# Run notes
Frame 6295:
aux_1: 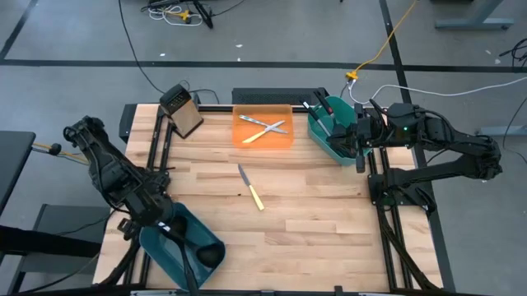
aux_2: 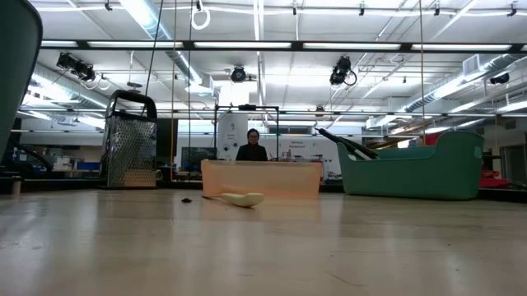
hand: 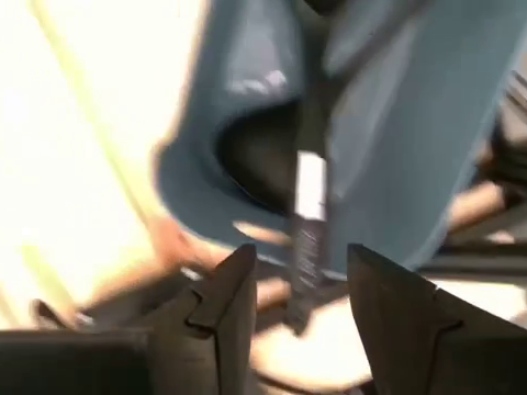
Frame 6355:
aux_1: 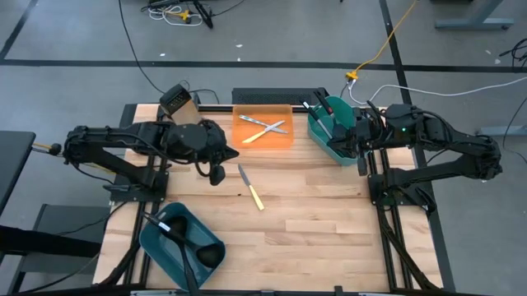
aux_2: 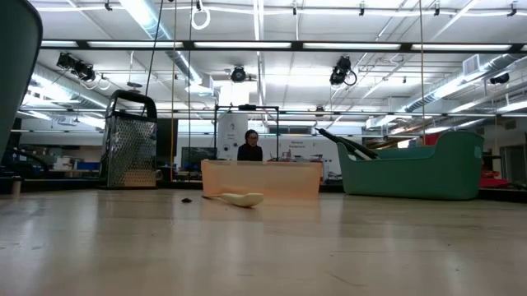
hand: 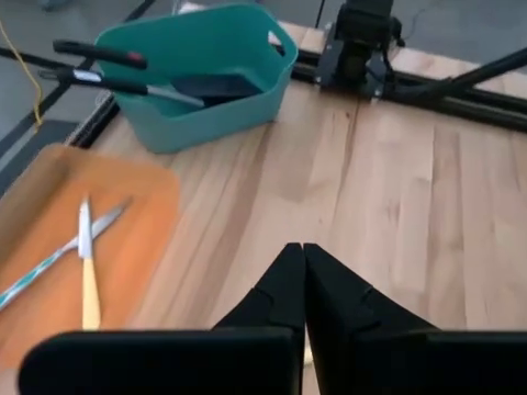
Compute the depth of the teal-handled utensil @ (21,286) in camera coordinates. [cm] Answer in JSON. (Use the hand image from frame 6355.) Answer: {"estimate_cm": 41.8}
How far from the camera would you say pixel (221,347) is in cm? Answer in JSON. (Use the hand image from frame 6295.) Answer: {"estimate_cm": 6.3}
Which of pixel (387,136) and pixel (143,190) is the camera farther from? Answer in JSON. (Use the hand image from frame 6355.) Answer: {"estimate": "pixel (387,136)"}
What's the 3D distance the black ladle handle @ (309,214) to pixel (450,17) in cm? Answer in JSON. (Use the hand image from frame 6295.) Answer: {"estimate_cm": 16.0}
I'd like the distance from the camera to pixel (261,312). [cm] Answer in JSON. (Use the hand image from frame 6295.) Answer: {"estimate_cm": 34.5}
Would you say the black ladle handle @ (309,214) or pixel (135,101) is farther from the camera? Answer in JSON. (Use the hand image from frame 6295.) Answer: {"estimate": "pixel (135,101)"}
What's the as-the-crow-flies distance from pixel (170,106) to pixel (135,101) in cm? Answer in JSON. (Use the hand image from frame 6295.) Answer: {"estimate_cm": 2.9}
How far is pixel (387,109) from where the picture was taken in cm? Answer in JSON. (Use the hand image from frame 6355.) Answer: {"estimate_cm": 64.4}
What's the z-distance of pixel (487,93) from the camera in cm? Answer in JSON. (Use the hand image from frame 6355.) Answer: {"estimate_cm": 65.1}
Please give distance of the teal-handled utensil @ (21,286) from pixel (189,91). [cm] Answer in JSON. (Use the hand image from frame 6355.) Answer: {"estimate_cm": 37.0}
